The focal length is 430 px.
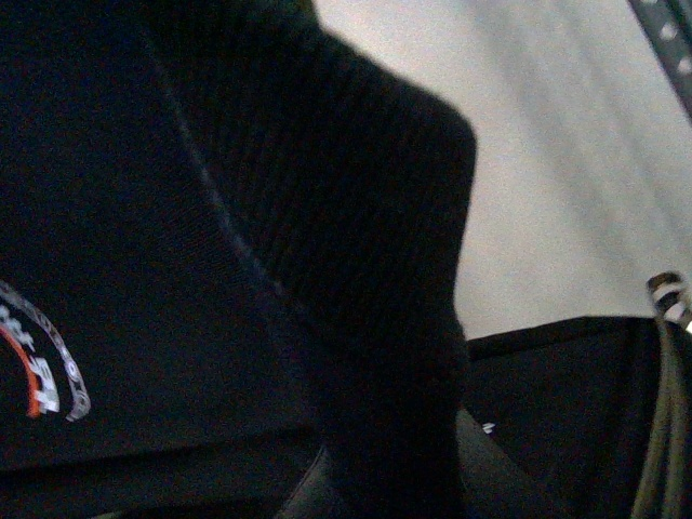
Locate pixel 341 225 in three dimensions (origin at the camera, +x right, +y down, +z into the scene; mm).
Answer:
(-1, -6, 62)

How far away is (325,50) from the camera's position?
56 millimetres

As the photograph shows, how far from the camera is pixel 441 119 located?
63 mm

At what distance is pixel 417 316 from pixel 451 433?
0.066 ft

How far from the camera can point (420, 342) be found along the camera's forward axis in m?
0.07

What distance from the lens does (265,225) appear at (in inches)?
2.49

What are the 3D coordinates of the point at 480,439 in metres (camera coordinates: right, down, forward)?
(0.021, 0.028, 0.069)

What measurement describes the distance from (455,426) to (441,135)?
1.84 inches

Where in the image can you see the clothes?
(217, 216)

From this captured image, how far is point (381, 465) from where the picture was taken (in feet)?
0.22

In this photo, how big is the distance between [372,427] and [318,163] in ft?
0.14

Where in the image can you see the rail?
(670, 37)

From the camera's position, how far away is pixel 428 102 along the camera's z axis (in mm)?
62

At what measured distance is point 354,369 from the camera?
0.07 m

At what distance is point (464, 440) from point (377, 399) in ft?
0.05

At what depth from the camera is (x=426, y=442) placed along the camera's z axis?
7.0 cm
